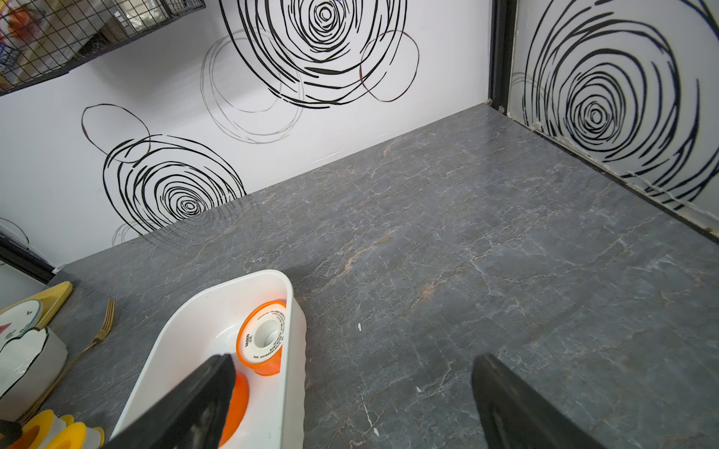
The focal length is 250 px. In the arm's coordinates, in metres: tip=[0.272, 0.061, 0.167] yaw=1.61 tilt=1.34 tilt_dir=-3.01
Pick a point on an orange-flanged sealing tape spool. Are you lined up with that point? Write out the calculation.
Orange-flanged sealing tape spool: pixel (260, 337)
Going straight down, the gripper lands: below the picture
Gap right in the picture ~ -0.161 m
Gap up in the picture ~ 0.096 m
Picture right, in the arm's axes = (cos(yaw), sin(yaw)) = (cos(1.61), sin(1.61)) = (-0.039, 0.999)
Picture up, in the arm's axes = (-sin(yaw), cos(yaw)) = (-0.999, -0.039)
Move = gap right * picture right + gap up * picture up = -0.161 * (-0.039, 0.999) + 0.096 * (-0.999, -0.039) = (-0.090, -0.165) m
New position = tip + move = (0.272, 0.061) + (-0.090, -0.165) = (0.182, -0.104) m
Distance to move = sqrt((-0.090)**2 + (-0.165)**2) = 0.188 m
Lined up (within 0.02 m)? 0.188 >= 0.02, so no
